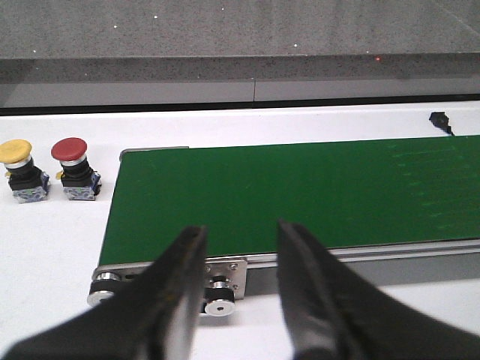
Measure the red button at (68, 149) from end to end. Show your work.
True size ≈ 3.8 cm
Opposite edges: (52, 149), (86, 149)
Size in the image = 86 - 52 = 34 px
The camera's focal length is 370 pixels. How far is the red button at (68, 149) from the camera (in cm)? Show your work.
Depth = focal length · true size / size in the image = 370 · 3.8 / 34 = 41.4 cm
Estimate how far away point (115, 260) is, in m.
0.320
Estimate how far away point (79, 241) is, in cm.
41.8
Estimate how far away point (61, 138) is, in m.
0.553
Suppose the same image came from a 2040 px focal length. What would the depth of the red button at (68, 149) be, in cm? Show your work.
Depth = focal length · true size / size in the image = 2040 · 3.8 / 34 = 228.0 cm
